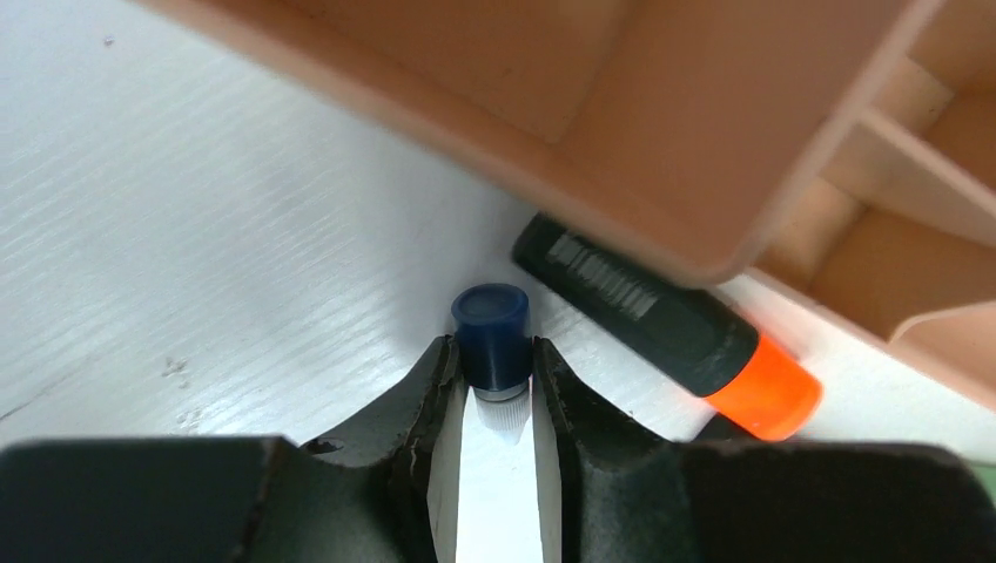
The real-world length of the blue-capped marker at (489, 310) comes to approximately 3.2 centimetres.
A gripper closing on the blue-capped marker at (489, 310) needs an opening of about 1.9 centimetres.
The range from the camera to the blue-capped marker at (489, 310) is 13.1 centimetres.
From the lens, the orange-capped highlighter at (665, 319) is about 13.6 centimetres away.
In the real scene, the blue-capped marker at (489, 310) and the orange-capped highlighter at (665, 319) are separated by 4.7 centimetres, point to point.
